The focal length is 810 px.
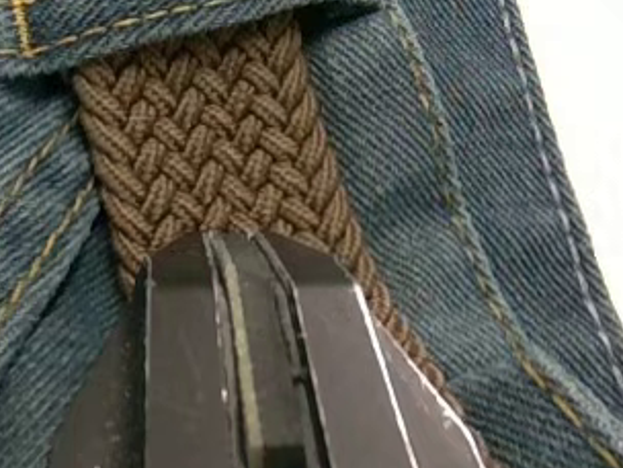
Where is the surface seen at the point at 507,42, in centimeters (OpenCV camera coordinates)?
(2.8, -2.8, 12.2)

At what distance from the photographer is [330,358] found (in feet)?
0.218

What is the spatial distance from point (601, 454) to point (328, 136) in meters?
0.049

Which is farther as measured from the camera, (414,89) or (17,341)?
(414,89)

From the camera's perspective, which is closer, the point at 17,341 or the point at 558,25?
the point at 17,341

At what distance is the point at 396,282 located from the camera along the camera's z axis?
0.104 metres

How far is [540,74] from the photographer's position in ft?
0.429

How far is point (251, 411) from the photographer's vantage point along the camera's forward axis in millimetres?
64

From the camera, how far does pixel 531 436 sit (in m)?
0.096

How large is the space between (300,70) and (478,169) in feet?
0.092

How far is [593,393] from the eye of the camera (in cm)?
10.6

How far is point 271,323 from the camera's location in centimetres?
7.1

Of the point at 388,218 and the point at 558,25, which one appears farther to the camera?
the point at 558,25

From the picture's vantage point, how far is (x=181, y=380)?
6.3 cm

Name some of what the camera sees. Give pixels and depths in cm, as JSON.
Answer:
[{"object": "braided belt", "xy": [179, 81], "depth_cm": 9.8}]

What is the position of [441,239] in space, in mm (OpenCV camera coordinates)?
(16, 1, 107)

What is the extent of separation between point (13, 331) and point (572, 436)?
2.52 inches
